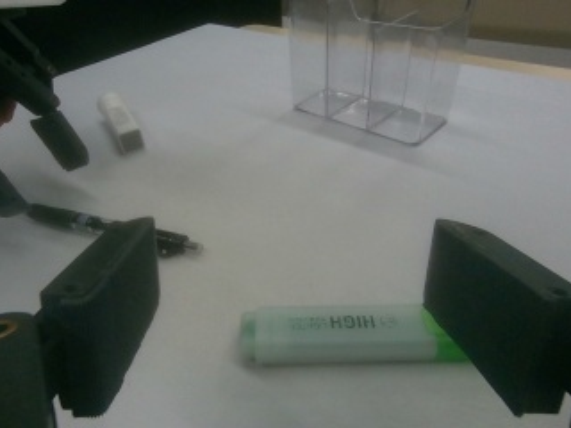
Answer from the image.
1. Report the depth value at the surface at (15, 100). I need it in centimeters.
23.9 cm
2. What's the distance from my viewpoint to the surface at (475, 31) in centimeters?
153.6 cm
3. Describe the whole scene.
Two dark gripper fingers reach over a white table, with a pale highlighter with a green end lying between them. A dark pen and a small white block-like object lie to the left, and a clear plastic organizer with compartments stands at the back. Part of another dark mechanical device shows at the left edge.
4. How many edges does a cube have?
Twelve
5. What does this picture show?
It shows a gripper's view of a white tabletop with a highlighter, a pen, a small white object and a clear plastic holder.
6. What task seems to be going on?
Probably picking up stationery, perhaps to put in the holder
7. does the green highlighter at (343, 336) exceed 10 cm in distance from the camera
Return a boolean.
True
